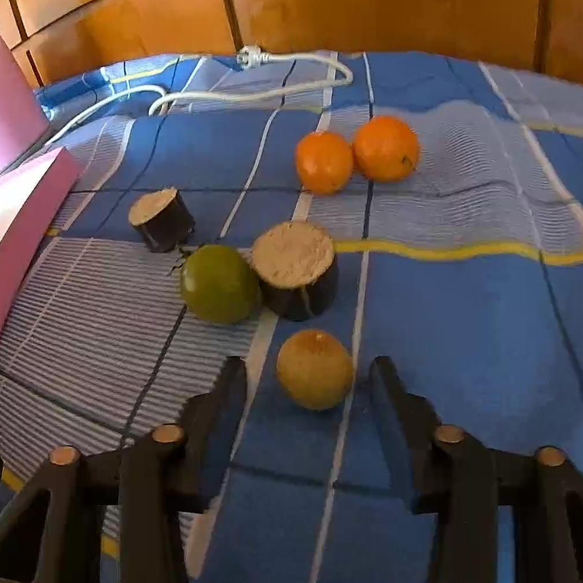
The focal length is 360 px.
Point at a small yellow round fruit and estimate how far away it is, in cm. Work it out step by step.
Position in the image: (313, 363)
Edges: (290, 337), (339, 401)
Size in the image = √((339 − 290)² + (401 − 337)²) = 81 px
Actual size ≈ 2.7 cm
Distance = focal length × actual size ÷ size in the image = 360 × 2.7 ÷ 81 = 12.0 cm
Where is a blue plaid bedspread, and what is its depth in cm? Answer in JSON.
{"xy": [571, 276], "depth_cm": 14.1}
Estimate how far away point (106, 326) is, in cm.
15.5
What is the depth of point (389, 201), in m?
0.19
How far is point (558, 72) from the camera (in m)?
0.33
